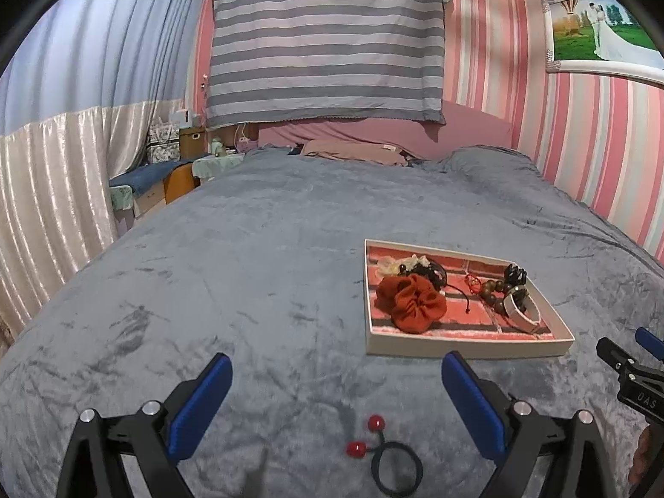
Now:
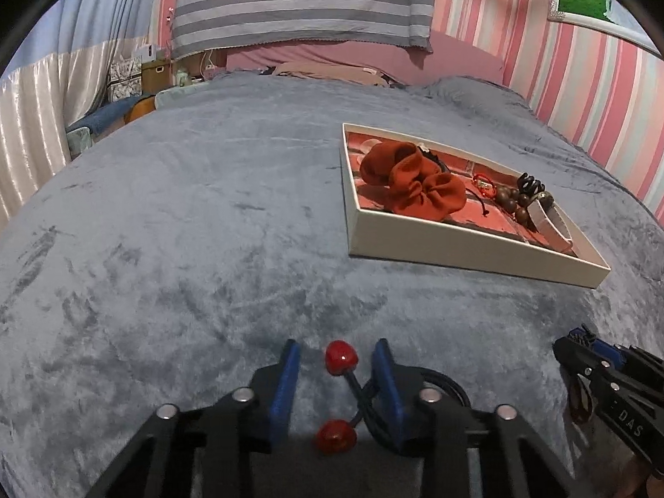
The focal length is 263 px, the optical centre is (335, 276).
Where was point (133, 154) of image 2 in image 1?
[198, 248]
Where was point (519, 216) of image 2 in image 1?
[497, 307]
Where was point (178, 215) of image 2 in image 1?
[255, 319]
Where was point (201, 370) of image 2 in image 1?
[284, 415]
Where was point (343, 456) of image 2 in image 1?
[358, 457]
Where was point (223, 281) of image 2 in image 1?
[294, 369]
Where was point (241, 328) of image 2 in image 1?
[306, 393]
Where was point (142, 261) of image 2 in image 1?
[237, 352]
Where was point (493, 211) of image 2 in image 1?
[476, 305]
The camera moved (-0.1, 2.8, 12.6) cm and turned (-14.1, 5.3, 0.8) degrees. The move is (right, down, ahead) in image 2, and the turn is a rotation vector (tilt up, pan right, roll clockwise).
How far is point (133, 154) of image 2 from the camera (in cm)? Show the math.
In image 1: (198, 248)
Lens distortion: too large to triangulate
Depth by eye ≈ 27.5 cm
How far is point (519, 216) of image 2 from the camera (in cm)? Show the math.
In image 1: (497, 307)
Lens distortion: too large to triangulate
Depth by eye ≈ 25.9 cm
